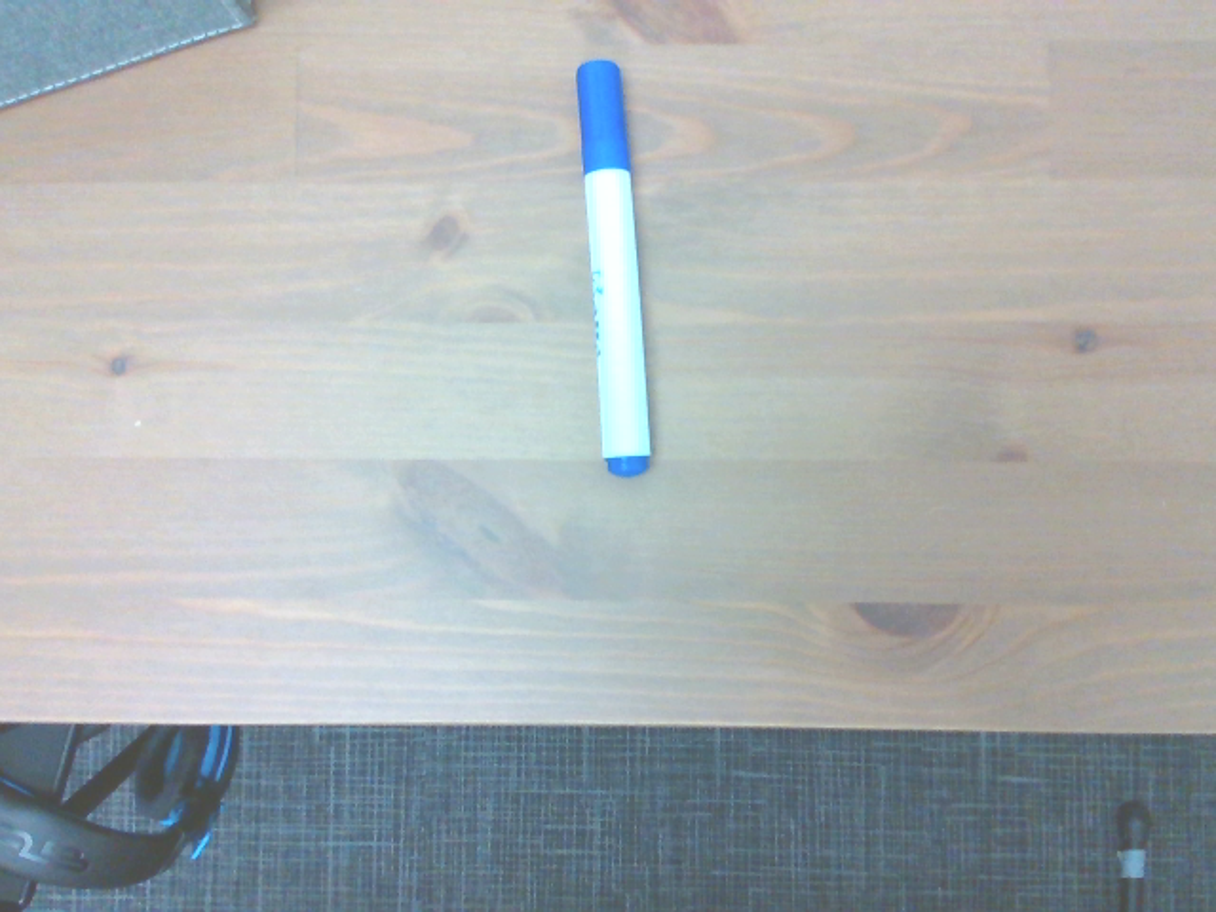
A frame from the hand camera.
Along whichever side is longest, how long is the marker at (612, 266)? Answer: Approximately 135 mm
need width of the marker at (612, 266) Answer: Approximately 15 mm
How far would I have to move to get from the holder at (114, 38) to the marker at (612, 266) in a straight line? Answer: Approximately 180 mm
